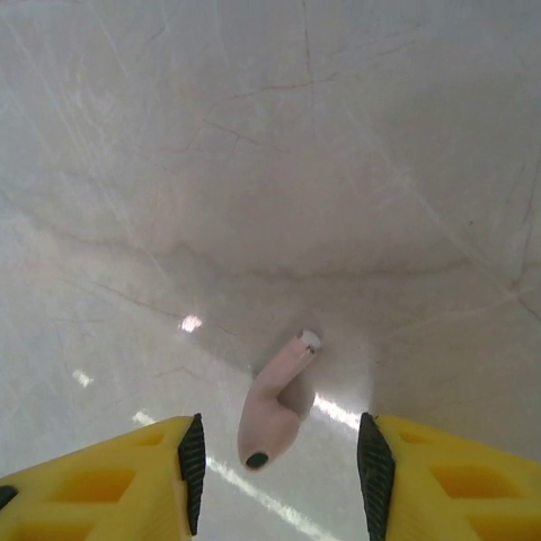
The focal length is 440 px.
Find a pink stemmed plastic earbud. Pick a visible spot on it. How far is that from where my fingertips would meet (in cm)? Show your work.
Where the fingertips would meet: at (280, 439), depth ~ 9.3 cm
Pink stemmed plastic earbud: at (269, 425), depth ~ 9.5 cm
Ahead = object depth - fingertip depth = 9.5 - 9.3 = 0.2 cm
Right of the fingertips ~ -0.2 cm
Down from the fingertips ~ -0.2 cm
Distance = sqrt(ahead**2 + right**2 + down**2) = sqrt(0.2**2 + (-0.2)**2 + (-0.2)**2) = 0.3 cm
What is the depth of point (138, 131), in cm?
9.9
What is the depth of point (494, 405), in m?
0.087
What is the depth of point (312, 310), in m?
0.096
